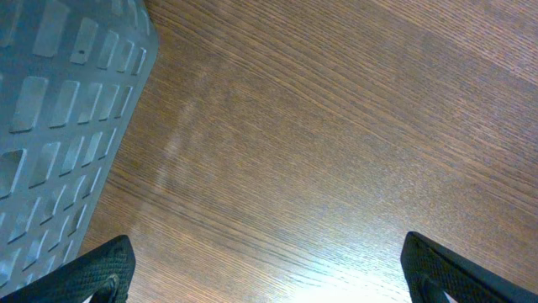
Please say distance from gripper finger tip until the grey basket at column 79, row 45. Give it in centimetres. Estimated at 13.6 cm.
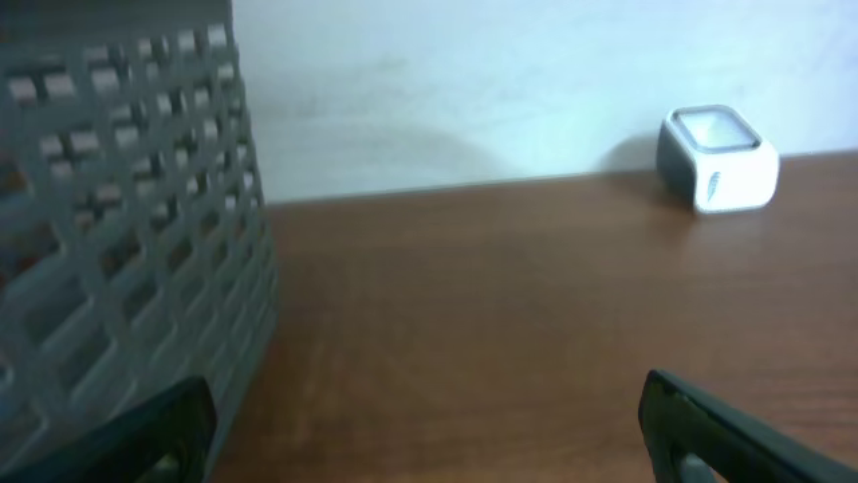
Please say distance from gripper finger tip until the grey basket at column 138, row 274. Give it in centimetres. Estimated at 15.4 cm.
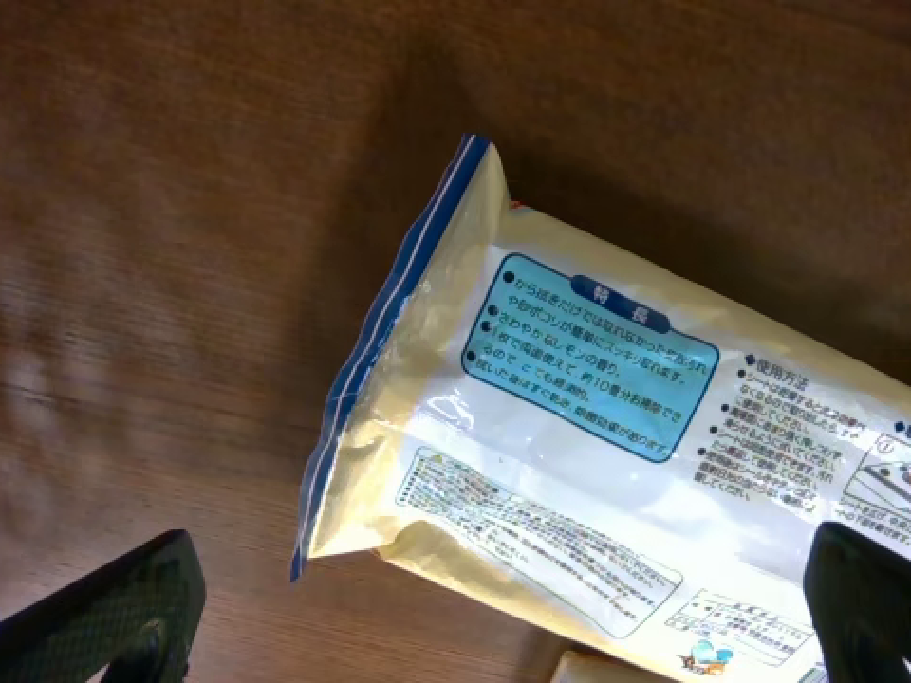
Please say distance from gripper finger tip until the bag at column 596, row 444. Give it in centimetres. Estimated at 7.0 cm.
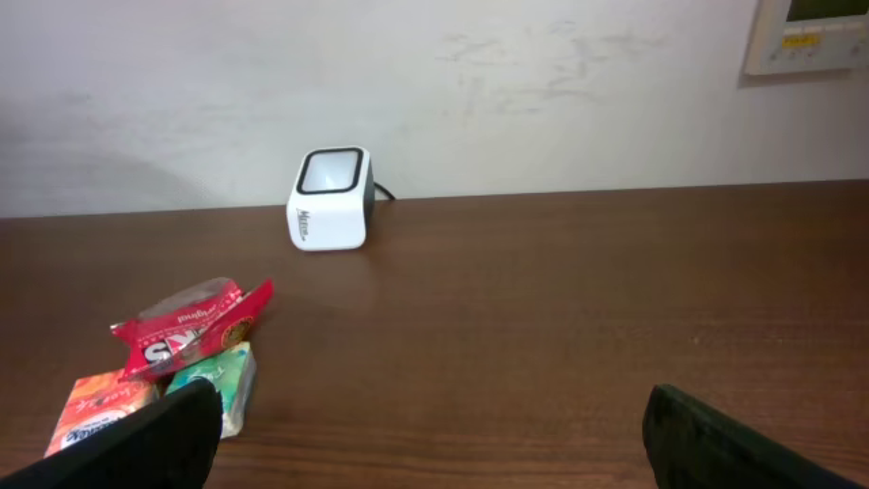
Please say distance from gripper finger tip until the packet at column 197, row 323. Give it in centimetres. Estimated at 30.2 cm.
